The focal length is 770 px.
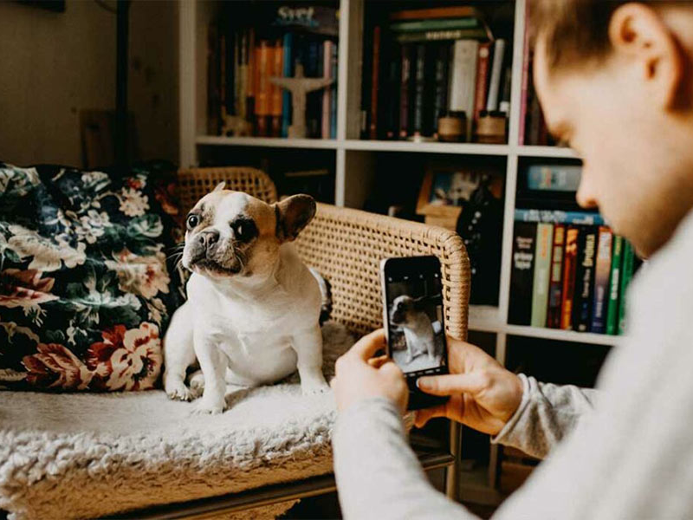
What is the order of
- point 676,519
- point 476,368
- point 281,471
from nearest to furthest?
point 676,519, point 476,368, point 281,471

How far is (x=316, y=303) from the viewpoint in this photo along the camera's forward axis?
1.29 m

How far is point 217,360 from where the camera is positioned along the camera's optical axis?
4.09ft

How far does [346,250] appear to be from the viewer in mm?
1497

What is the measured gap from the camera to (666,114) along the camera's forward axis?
1.58 feet

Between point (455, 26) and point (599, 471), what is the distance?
60.0 inches

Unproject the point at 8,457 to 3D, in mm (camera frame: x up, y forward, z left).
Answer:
(-234, 917, 401)

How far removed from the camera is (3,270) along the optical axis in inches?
48.3

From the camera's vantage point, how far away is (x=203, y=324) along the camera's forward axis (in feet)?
4.12

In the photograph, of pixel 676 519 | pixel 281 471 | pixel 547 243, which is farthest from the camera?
pixel 547 243

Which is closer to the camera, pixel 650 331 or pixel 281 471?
pixel 650 331

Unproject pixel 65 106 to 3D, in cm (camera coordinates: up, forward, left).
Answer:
(38, 189, 69)

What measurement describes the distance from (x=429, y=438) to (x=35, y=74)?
1.26 metres

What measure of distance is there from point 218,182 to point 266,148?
17.2 inches

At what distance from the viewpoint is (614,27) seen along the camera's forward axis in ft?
1.61

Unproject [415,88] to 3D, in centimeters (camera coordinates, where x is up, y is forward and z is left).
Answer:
(41, 183, -16)

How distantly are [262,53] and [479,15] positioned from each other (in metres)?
0.53

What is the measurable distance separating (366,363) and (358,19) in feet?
4.02

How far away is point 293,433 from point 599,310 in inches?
35.1

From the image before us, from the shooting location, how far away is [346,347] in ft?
4.71

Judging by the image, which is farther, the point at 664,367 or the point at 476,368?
the point at 476,368

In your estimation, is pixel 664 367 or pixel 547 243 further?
pixel 547 243

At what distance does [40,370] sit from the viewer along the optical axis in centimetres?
121
